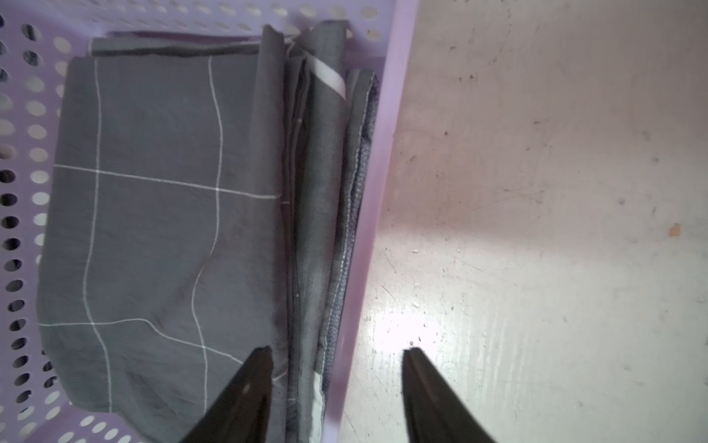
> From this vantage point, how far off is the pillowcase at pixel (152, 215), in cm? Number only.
14.1
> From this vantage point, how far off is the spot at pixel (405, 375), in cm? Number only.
9.0
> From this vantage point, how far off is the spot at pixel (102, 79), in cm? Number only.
14.6
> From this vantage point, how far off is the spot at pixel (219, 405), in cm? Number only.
6.5
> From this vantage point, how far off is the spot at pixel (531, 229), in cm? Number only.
14.3
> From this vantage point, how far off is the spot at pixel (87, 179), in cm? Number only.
15.2
